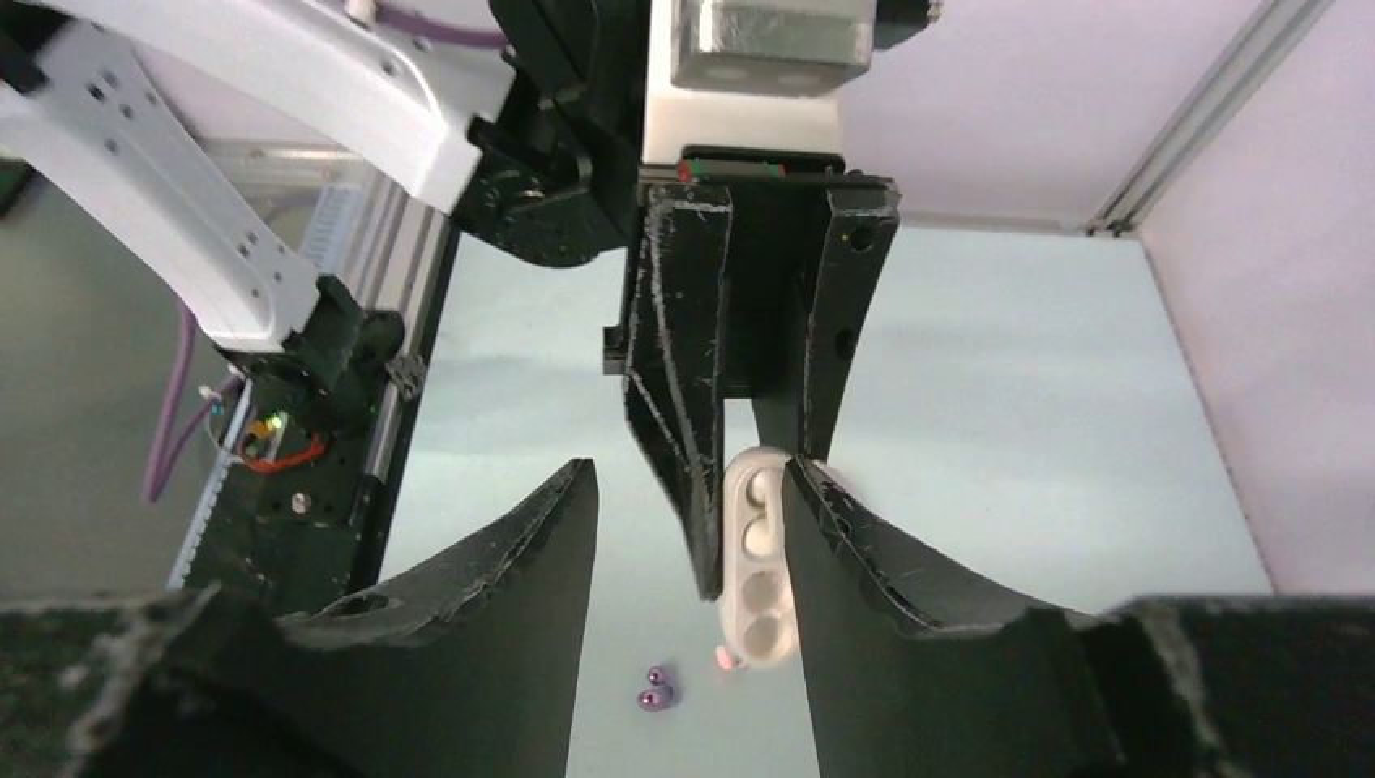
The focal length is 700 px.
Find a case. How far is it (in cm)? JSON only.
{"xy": [759, 568], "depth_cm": 19.9}
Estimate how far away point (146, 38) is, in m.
0.260
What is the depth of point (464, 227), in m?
0.307
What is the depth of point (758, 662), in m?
0.207
